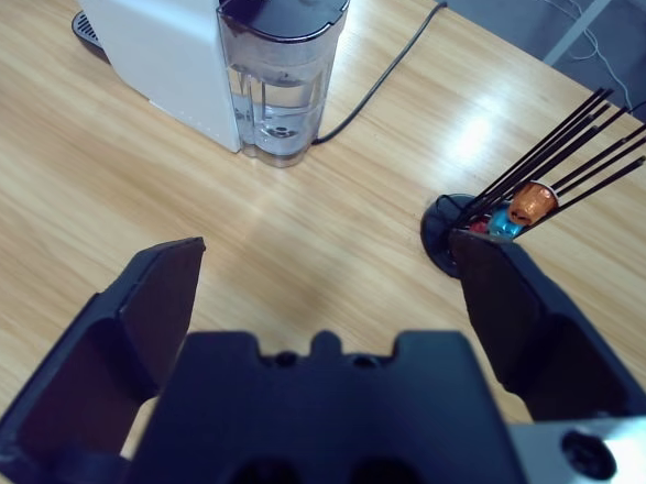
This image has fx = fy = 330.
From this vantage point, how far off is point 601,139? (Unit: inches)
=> 19.1 in or so.
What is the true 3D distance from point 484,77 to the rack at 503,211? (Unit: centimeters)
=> Just about 31.2 cm.
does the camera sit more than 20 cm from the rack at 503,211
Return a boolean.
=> True
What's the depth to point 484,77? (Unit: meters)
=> I'd say 0.494 m.
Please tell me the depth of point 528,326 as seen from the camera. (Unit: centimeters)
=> Approximately 7.6 cm.
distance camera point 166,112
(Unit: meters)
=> 0.403 m or so.
